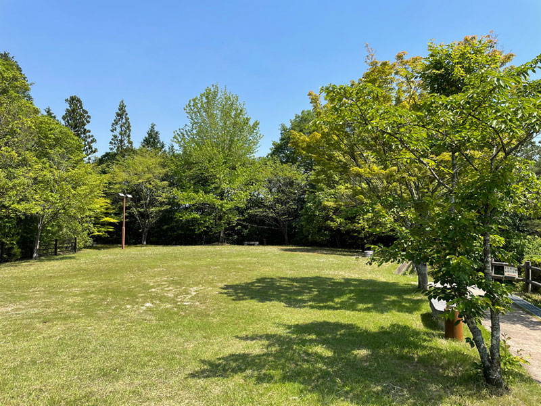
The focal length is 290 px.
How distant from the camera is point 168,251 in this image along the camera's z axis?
62.4ft

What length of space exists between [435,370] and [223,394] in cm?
273

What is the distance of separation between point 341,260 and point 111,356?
13.6 meters

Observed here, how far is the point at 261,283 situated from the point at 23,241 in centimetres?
1650

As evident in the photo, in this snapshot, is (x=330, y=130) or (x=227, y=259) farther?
(x=227, y=259)

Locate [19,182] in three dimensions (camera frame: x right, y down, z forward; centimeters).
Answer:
(-1084, -89, 1261)

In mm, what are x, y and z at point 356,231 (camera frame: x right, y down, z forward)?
(7024, 2304, 23938)

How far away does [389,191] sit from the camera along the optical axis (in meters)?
9.84

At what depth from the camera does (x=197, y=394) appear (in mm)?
3178

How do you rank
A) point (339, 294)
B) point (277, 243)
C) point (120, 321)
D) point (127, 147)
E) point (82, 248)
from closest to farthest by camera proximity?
point (120, 321) < point (339, 294) < point (82, 248) < point (277, 243) < point (127, 147)

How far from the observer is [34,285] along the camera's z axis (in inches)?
353

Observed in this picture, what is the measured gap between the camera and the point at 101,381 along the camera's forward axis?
11.3 ft

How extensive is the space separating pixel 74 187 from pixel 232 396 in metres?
16.8

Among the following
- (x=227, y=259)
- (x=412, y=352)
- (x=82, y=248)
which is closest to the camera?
(x=412, y=352)

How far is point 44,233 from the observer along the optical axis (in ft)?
58.0

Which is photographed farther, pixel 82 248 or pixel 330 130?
pixel 82 248

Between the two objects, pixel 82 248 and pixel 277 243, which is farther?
pixel 277 243

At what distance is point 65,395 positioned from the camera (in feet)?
10.3

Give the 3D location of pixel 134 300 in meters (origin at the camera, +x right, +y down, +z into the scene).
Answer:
(-3.46, 2.47, 7.41)

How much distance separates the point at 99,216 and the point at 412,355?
28.0 meters

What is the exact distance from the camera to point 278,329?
550 centimetres

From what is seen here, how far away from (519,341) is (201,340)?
17.9 feet

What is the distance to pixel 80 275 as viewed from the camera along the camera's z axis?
1077 centimetres
